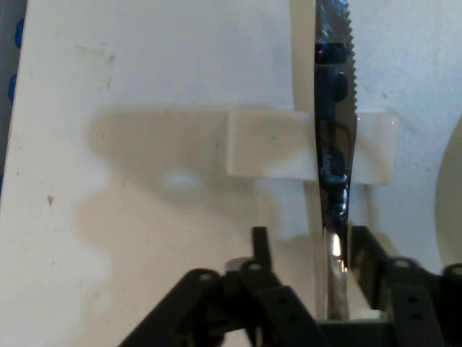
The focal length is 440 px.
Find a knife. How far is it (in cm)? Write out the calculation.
Position in the image: (336, 117)
Opposite edges: (318, 160), (352, 159)
Apparent size = √((352 − 318)² + (160 − 159)²) = 34 px
Physical size ≈ 1.5 cm
Distance = focal length × physical size ÷ apparent size = 440 × 1.5 ÷ 34 = 19.4 cm
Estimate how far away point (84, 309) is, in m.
0.232
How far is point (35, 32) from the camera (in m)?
0.213
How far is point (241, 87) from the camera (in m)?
0.208
